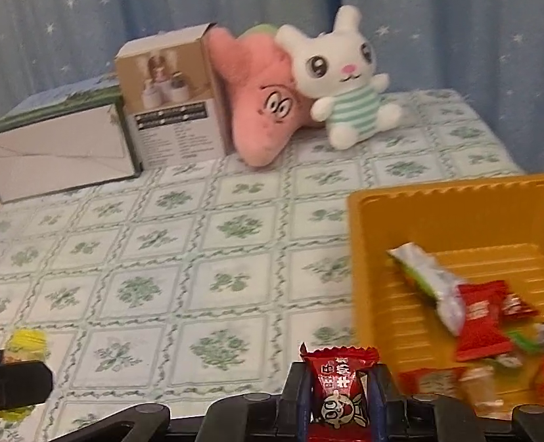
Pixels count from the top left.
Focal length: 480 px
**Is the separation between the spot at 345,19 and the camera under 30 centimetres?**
No.

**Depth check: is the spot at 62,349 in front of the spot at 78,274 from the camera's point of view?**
Yes.

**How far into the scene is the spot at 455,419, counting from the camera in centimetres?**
Around 8.0 centimetres.

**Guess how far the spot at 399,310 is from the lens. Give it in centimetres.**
Around 40.6 centimetres.

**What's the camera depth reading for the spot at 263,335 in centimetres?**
Around 41.5 centimetres.

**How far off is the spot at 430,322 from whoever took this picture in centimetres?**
Around 38.7 centimetres.

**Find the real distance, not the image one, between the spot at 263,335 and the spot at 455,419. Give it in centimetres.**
Around 34.3 centimetres.

